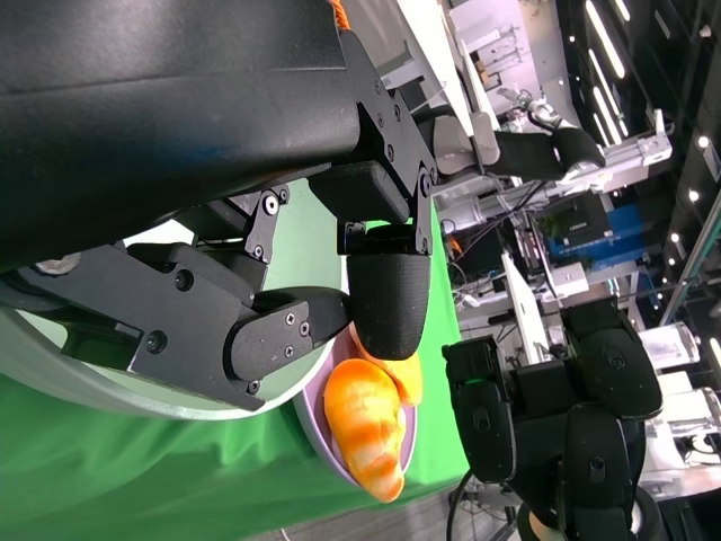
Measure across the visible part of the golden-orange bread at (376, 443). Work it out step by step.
Real size ≈ 10.8 cm
Edges: (345, 360), (397, 496)
Apparent size = sqrt((397 - 345)^2 + (496 - 360)^2) = 146 px
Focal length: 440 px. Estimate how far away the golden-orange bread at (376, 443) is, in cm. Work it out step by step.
Depth = focal length * real size / apparent size = 440 * 10.8 / 146 = 32.5 cm
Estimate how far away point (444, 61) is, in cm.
134.6
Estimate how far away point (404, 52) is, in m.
1.191
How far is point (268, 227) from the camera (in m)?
0.163
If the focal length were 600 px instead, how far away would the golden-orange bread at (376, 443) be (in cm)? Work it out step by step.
Depth = focal length * real size / apparent size = 600 * 10.8 / 146 = 44.4 cm
